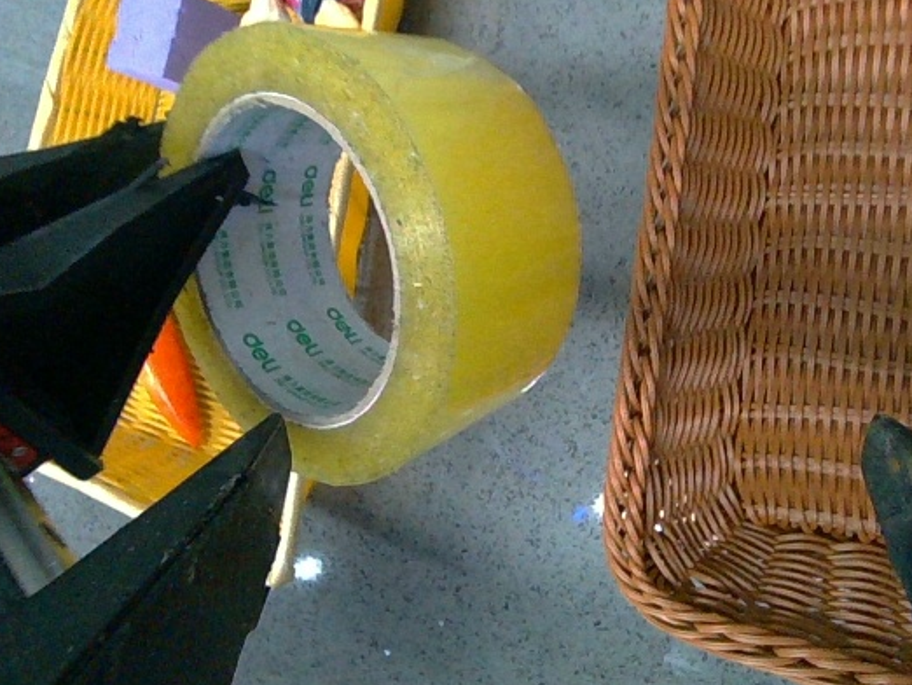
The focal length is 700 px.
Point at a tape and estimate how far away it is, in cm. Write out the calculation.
Location: (446, 142)
Opposite edges: (356, 33), (397, 466)
Apparent size = √((397 − 356)² + (466 − 33)²) = 435 px
Real size ≈ 10.0 cm
Distance = focal length × real size / apparent size = 700 × 10.0 / 435 = 16.1 cm
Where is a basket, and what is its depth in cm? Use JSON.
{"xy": [849, 235], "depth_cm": 28.2}
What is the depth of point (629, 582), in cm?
25.0
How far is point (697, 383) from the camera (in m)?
0.28
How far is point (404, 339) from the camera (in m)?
0.15
